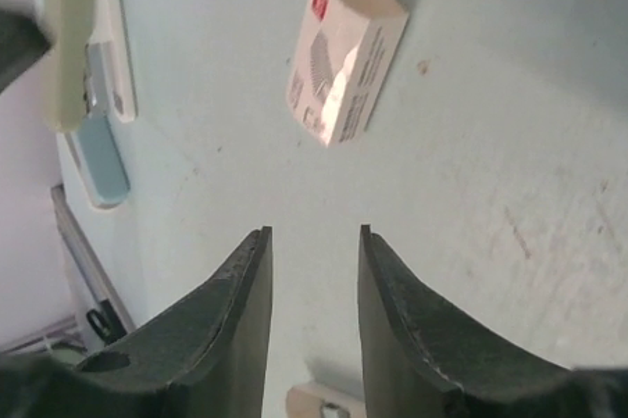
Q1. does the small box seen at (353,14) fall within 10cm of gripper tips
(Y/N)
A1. Y

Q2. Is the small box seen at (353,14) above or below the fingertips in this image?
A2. above

